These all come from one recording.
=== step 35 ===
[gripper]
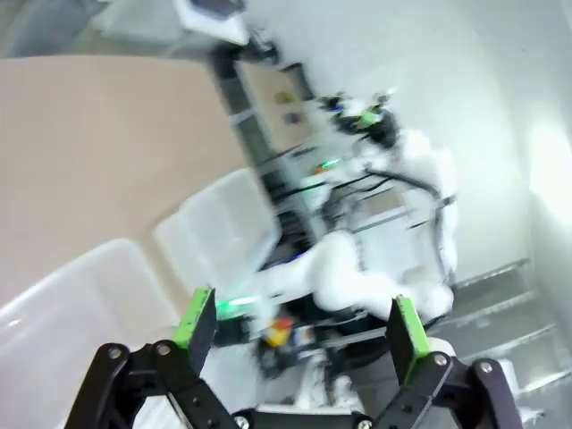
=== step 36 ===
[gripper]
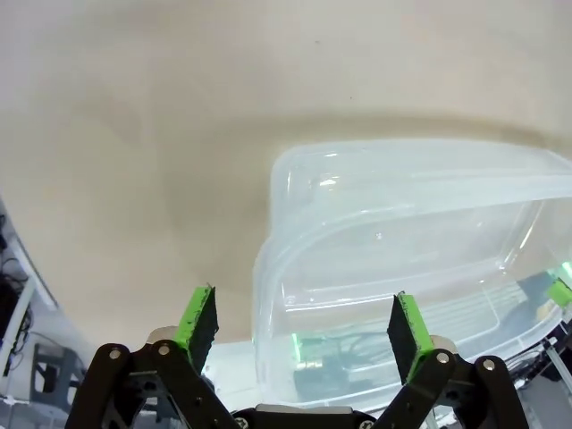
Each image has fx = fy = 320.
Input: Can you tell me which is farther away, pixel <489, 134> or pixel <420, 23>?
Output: Pixel <489, 134>
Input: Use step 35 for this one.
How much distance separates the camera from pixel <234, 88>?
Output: ~6.3 feet
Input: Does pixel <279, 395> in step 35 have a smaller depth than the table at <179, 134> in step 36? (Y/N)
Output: N
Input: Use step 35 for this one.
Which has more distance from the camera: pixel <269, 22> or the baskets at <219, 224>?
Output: Pixel <269, 22>
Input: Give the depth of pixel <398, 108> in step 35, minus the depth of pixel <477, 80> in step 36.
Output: 8.6 feet
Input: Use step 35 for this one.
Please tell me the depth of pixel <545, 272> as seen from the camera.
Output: ~8.4 feet
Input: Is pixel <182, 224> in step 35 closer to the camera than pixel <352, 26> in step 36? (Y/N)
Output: N
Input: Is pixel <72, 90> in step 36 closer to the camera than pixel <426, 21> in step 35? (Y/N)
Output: Y
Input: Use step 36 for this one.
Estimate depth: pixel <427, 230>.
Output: ~0.9 feet
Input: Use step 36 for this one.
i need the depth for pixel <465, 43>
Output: ~0.6 feet
